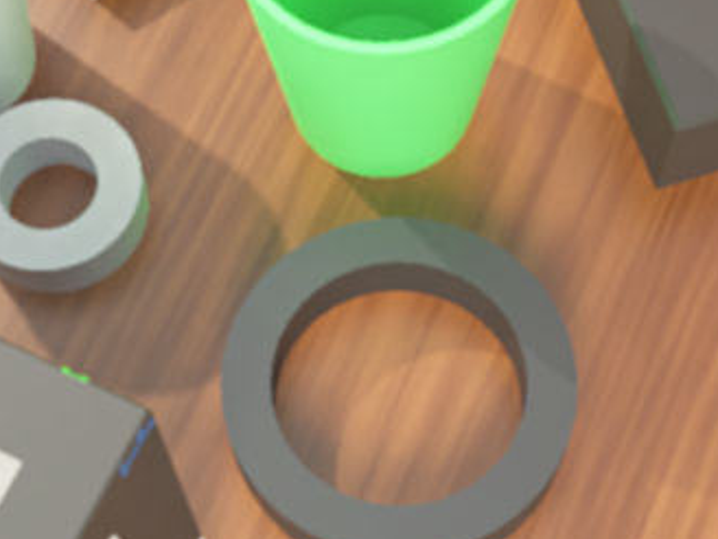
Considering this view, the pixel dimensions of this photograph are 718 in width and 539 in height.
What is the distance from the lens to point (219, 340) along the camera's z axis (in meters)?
0.55

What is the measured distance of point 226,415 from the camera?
519mm

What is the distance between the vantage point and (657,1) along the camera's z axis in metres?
0.55

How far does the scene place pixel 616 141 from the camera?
1.897 feet

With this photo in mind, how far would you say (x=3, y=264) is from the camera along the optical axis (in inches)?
21.51

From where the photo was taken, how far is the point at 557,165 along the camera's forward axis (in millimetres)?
575

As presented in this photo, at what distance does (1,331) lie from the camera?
556 mm
